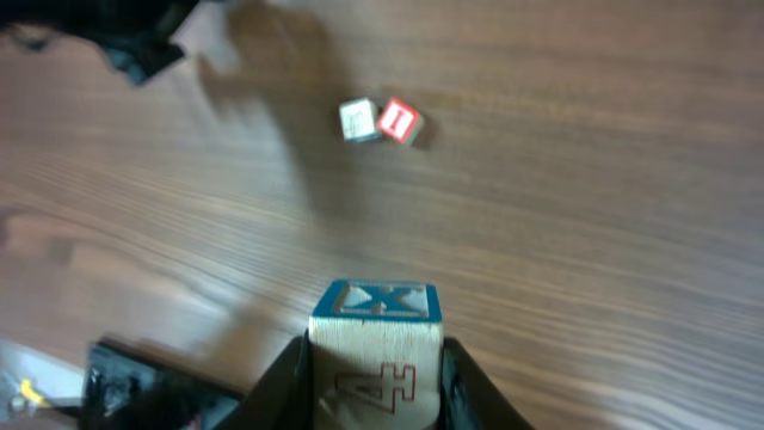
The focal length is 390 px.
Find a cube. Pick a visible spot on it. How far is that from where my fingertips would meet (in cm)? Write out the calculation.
Where the fingertips would meet: pixel (377, 356), depth ≈ 9.5 cm
Cube: pixel (375, 329), depth ≈ 8.4 cm
Forward = object depth - fingertip depth = 8.4 - 9.5 = -1.1 cm
Right of the fingertips ≈ 0.0 cm
Down from the fingertips ≈ -1.0 cm
Straight-line distance = √(forward² + right² + down²) = √((-1.1)² + 0.0² + (-1.0)²) = 1.5 cm
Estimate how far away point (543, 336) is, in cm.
35.5
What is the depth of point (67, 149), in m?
0.502
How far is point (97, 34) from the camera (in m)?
0.288
